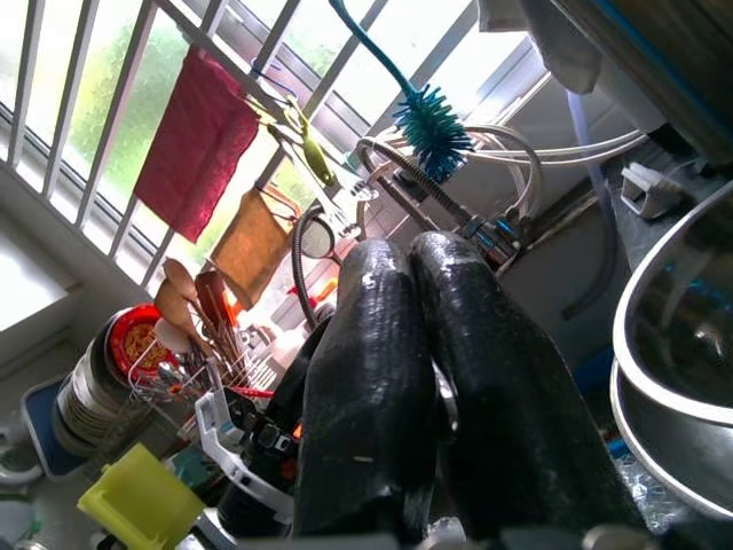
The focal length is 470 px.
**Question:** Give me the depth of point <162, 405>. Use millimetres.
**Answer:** 885 mm

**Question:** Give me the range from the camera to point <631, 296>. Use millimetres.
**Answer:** 203 mm

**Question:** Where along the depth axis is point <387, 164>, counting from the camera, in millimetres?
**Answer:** 609 mm

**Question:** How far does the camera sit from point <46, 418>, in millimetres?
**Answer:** 1018 mm

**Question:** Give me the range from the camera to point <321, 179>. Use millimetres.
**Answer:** 657 mm

